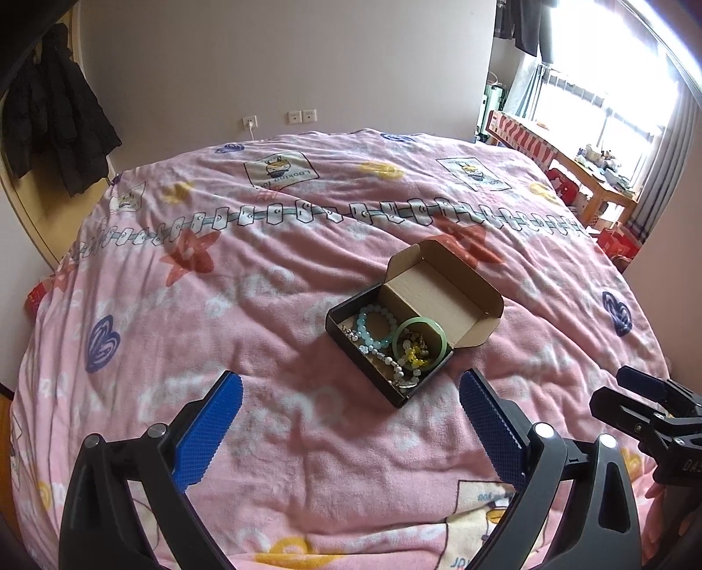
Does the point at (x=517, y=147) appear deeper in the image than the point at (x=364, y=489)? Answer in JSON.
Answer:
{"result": true}
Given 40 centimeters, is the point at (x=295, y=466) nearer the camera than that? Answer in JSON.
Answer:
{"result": true}
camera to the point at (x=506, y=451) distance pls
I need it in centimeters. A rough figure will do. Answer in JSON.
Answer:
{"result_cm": 7}
